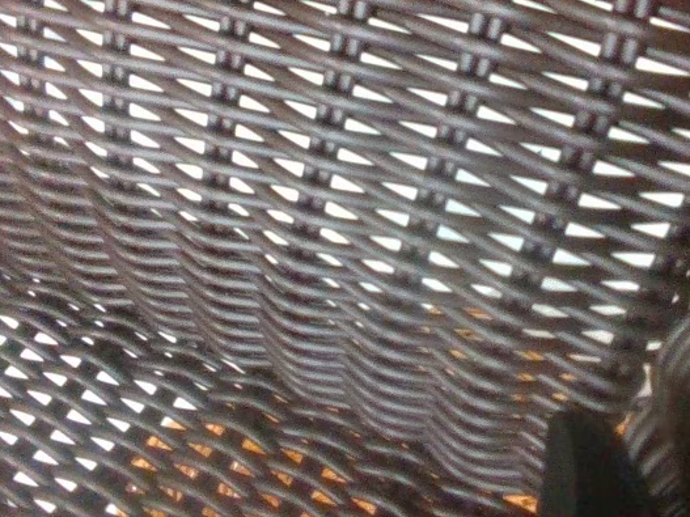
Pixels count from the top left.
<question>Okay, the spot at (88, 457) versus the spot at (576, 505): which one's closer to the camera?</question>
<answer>spot at (576, 505)</answer>
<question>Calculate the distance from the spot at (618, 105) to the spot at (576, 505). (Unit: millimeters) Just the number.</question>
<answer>77</answer>
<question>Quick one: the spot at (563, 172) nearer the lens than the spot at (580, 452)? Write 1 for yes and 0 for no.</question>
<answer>0</answer>
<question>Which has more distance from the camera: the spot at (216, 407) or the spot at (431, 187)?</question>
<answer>spot at (216, 407)</answer>
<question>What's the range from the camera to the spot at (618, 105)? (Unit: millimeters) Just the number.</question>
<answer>142</answer>
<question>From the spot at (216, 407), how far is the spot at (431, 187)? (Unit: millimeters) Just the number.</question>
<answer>89</answer>
